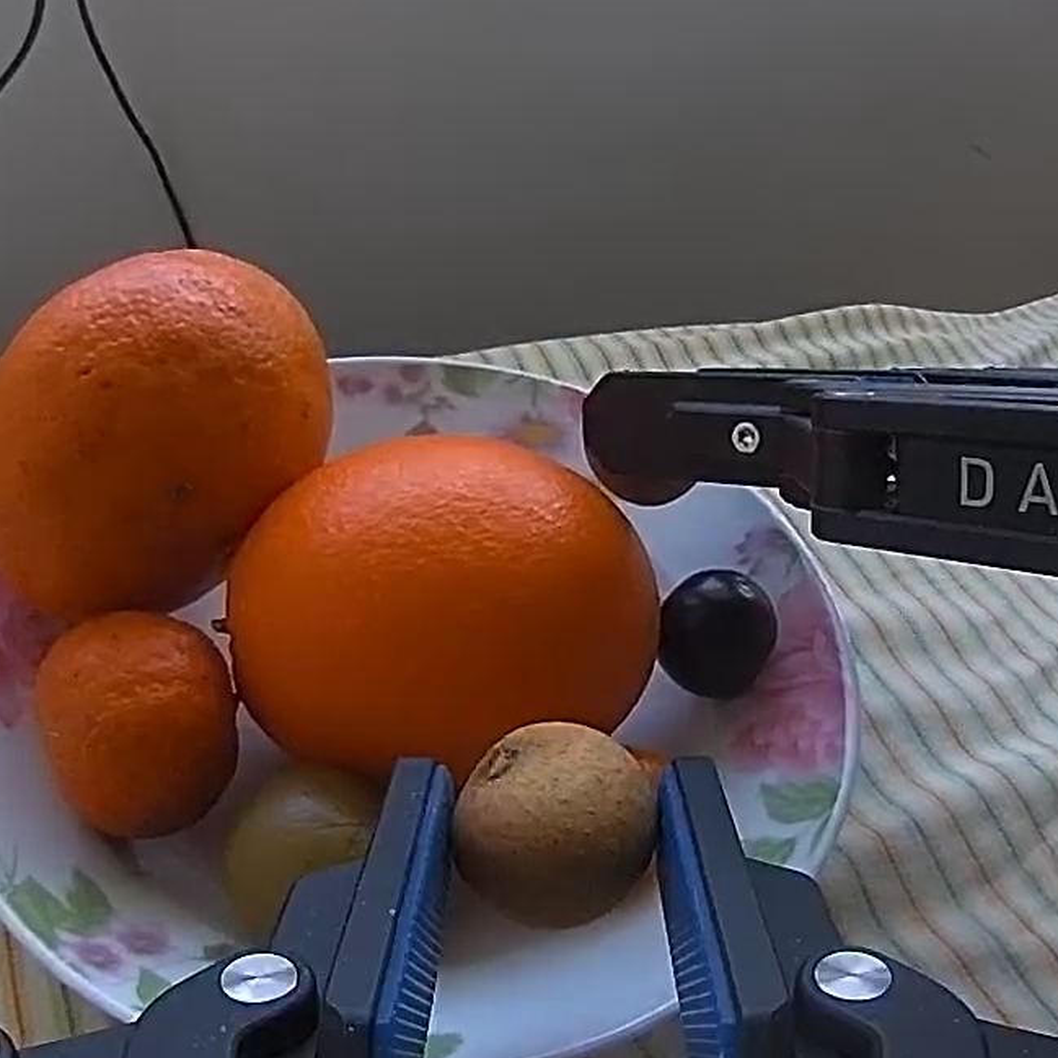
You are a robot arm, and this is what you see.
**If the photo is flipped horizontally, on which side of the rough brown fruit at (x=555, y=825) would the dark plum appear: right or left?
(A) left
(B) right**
A

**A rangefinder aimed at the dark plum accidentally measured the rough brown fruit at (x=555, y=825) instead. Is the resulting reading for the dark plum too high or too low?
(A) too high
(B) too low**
B

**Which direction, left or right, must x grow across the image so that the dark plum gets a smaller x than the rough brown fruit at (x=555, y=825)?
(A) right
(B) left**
B

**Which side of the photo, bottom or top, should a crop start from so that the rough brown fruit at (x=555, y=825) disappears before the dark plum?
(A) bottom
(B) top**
A

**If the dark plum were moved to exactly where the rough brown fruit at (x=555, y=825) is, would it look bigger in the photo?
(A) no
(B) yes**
B

